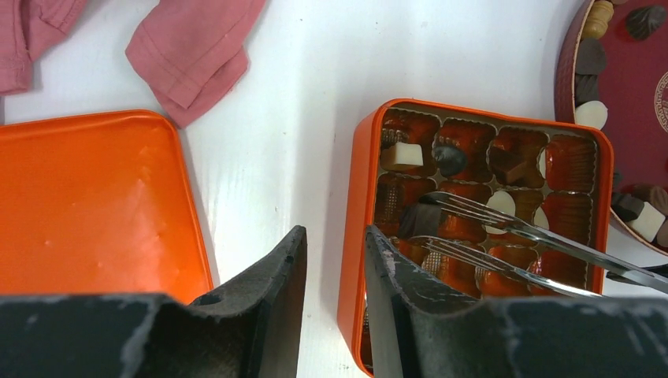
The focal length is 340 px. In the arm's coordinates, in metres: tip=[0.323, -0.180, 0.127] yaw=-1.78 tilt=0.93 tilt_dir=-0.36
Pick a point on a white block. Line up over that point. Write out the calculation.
White block: pixel (402, 157)
Going straight down, the gripper lands at: (307, 219)
Gap right in the image: about 0.061 m
Gap up in the image: about 0.044 m
Image right, in the arm's axes = (cos(yaw), sin(yaw)) = (cos(-1.78), sin(-1.78)) = (-0.208, -0.978)
Image up, in the arm's axes = (-sin(yaw), cos(yaw)) = (0.978, -0.208)
Move = gap right * image right + gap up * image up = 0.061 * (-0.208, -0.978) + 0.044 * (0.978, -0.208) = (0.030, -0.069) m
New position = tip + move = (0.323, -0.180) + (0.030, -0.069) = (0.353, -0.249) m
Length of the move = sqrt(0.030^2 + (-0.069)^2) = 0.075 m
Already lined up (within 0.02 m)? 0.075 >= 0.02, so no
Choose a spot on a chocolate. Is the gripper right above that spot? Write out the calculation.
Chocolate: pixel (506, 163)
Going straight down, the gripper lands at: (307, 219)
Gap right in the image: about 0.147 m
Gap up in the image: about 0.041 m
Image right, in the arm's axes = (cos(yaw), sin(yaw)) = (cos(-1.78), sin(-1.78)) = (-0.208, -0.978)
Image up, in the arm's axes = (-sin(yaw), cos(yaw)) = (0.978, -0.208)
Move = gap right * image right + gap up * image up = 0.147 * (-0.208, -0.978) + 0.041 * (0.978, -0.208) = (0.010, -0.152) m
New position = tip + move = (0.323, -0.180) + (0.010, -0.152) = (0.333, -0.332) m
Length of the move = sqrt(0.010^2 + (-0.152)^2) = 0.152 m
Lined up (within 0.02 m)? 0.152 >= 0.02, so no
